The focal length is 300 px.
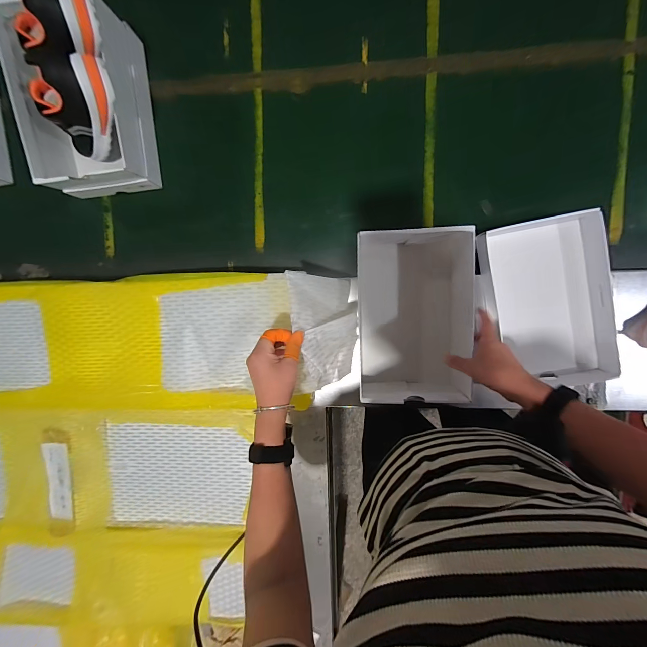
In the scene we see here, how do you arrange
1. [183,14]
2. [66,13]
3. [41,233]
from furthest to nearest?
[41,233] > [183,14] > [66,13]

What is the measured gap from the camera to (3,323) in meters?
0.669

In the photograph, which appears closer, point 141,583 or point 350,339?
point 350,339

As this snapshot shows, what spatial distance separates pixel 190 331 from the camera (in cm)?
59.3

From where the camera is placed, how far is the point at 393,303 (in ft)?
2.007

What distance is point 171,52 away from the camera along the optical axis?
0.634m

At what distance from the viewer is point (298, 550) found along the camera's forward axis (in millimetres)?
384

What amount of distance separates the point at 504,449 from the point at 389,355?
27.2 cm

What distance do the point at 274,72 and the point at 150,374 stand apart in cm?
67.1

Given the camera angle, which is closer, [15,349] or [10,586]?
[15,349]

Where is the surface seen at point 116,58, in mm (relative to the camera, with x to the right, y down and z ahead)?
(-369, -474, 542)

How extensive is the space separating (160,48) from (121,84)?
6.60 inches

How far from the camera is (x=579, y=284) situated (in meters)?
0.576

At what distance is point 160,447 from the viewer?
66.9 centimetres

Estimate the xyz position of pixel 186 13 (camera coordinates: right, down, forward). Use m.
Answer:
(-0.286, -0.645, 0.633)

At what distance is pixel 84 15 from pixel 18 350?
0.652 meters

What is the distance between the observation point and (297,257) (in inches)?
25.87

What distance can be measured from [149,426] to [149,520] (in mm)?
226

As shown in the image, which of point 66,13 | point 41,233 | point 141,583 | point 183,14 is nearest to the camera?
point 66,13

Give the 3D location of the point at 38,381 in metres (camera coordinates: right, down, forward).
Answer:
(-0.620, 0.125, 0.662)

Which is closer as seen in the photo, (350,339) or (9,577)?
(350,339)

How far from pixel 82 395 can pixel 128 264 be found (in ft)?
0.988

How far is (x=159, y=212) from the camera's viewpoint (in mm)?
673
